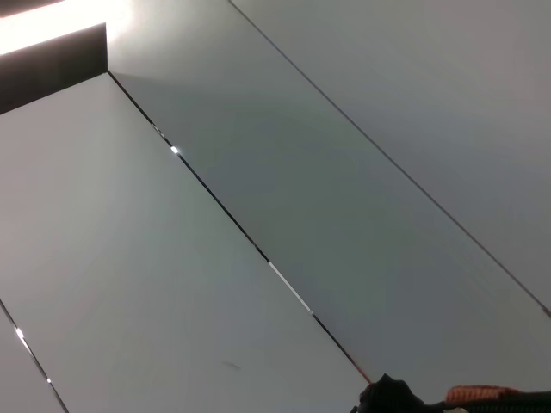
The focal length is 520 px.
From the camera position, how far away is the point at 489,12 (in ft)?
1.489

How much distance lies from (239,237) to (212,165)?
0.146 m

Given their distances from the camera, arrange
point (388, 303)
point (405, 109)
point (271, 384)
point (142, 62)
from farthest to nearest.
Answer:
point (142, 62) → point (271, 384) → point (388, 303) → point (405, 109)

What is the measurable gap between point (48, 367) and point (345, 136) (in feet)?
1.869

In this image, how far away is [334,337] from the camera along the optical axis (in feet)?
2.980

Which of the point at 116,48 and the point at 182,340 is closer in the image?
the point at 182,340

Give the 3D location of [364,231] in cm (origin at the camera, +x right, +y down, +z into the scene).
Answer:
(11.6, 3.4, 72.5)

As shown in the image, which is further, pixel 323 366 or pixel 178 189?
pixel 178 189

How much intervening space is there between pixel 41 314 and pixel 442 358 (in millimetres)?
616

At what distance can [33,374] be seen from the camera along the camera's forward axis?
797 millimetres

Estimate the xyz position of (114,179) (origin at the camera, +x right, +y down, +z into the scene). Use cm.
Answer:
(-32.0, -5.5, 100.7)

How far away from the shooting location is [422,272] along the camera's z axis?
67.0 cm

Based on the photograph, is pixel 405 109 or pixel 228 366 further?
pixel 228 366

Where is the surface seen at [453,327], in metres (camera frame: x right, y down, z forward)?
(0.220, 0.153, 0.673)

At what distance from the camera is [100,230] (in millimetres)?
940

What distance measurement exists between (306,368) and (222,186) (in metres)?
0.363

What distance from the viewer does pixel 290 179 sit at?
80.5 cm

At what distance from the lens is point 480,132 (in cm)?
51.4

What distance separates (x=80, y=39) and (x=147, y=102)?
183.5 cm

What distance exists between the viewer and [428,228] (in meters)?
0.627

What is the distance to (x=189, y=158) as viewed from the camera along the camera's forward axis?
1.038 metres

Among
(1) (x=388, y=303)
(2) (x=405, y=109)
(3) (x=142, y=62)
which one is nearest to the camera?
(2) (x=405, y=109)

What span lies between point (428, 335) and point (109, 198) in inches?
24.26
